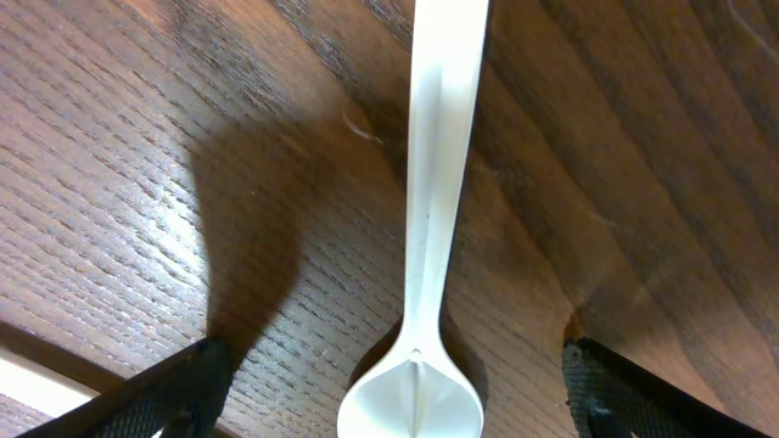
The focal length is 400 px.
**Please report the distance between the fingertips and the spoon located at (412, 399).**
1.3 cm

